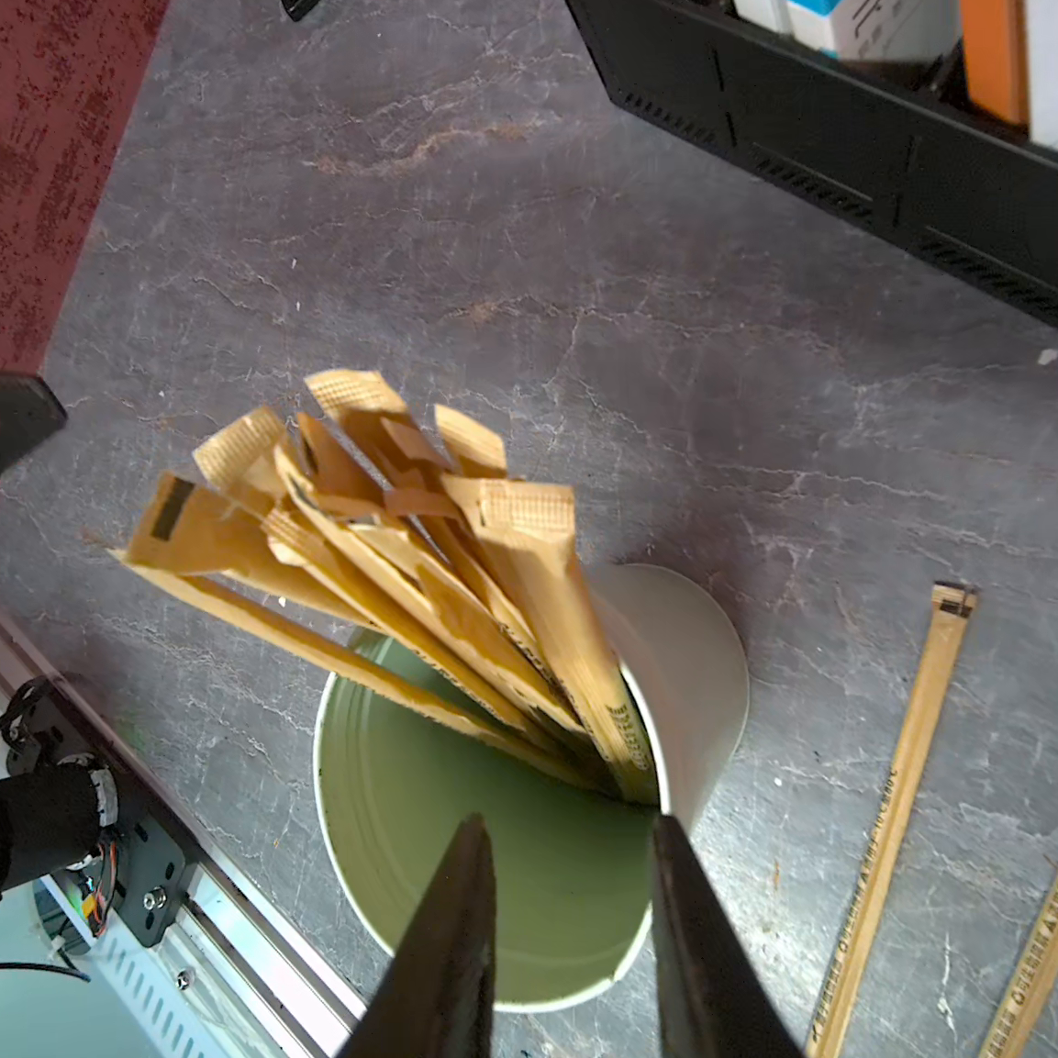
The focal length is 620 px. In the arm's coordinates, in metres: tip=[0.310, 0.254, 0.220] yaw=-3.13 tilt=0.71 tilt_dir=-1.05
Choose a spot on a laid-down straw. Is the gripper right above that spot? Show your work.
Laid-down straw: at (350, 537)
Going straight down, the gripper lands at: (666, 775)
Offset right in the picture: about -0.039 m
Offset up in the picture: about 0.046 m
Picture right, in the arm's axes = (cos(yaw), sin(yaw)) = (cos(-3.13), sin(-3.13)) = (-1.000, -0.012)
Picture up, in the arm's axes = (-sin(yaw), cos(yaw)) = (0.012, -1.000)
Move = offset right * picture right + offset up * picture up = -0.039 * (-1.000, -0.012) + 0.046 * (0.012, -1.000) = (0.040, -0.046) m
Target = tip + move = (0.310, 0.254) + (0.040, -0.046) = (0.350, 0.208) m
Distance to move = sqrt(0.040^2 + (-0.046)^2) = 0.061 m
Lined up (within 0.02 m)? 0.061 >= 0.02, so no
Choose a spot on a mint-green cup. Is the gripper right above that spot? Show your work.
Mint-green cup: at (406, 778)
Going straight down, the gripper lands at: (666, 775)
Offset right in the picture: about -0.093 m
Offset up in the picture: about -0.017 m
Picture right, in the arm's axes = (cos(yaw), sin(yaw)) = (cos(-3.13), sin(-3.13)) = (-1.000, -0.012)
Picture up, in the arm's axes = (-sin(yaw), cos(yaw)) = (0.012, -1.000)
Move = offset right * picture right + offset up * picture up = -0.093 * (-1.000, -0.012) + (-0.017) * (0.012, -1.000) = (0.093, 0.018) m
Target = tip + move = (0.310, 0.254) + (0.093, 0.018) = (0.403, 0.272) m
Distance to move = sqrt(0.093^2 + 0.018^2) = 0.095 m
Lined up (within 0.02 m)? 0.095 >= 0.02, so no
